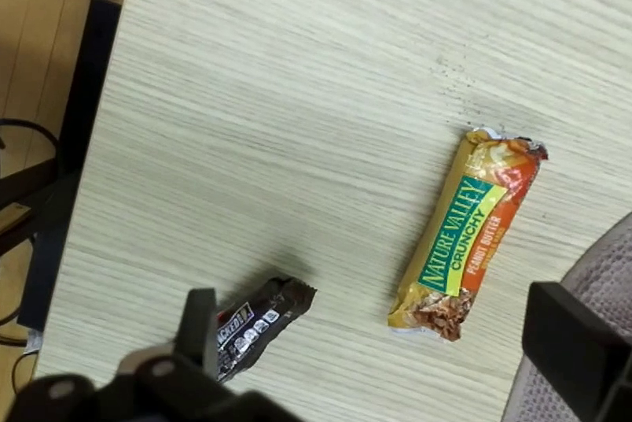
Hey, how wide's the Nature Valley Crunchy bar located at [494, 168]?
3.8 cm
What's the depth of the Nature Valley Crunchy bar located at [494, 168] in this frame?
30.7 cm
